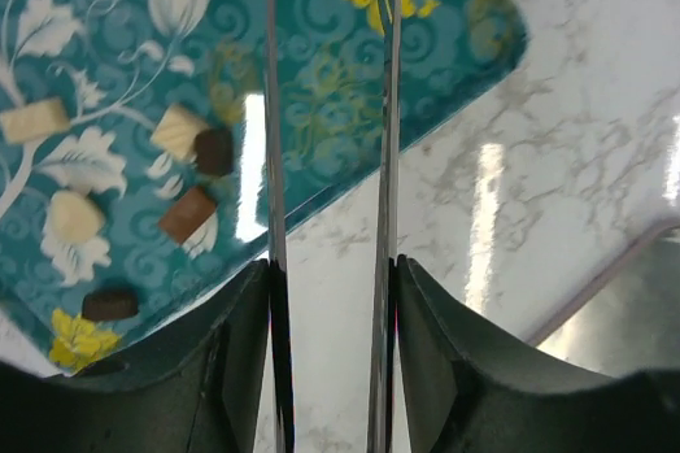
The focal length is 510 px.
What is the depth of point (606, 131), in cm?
31.8
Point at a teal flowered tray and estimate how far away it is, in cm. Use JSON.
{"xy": [112, 4], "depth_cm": 30.1}
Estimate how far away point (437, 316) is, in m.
0.10
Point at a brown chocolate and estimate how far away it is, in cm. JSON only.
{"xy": [195, 207], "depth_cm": 31.5}
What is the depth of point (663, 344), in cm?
35.1
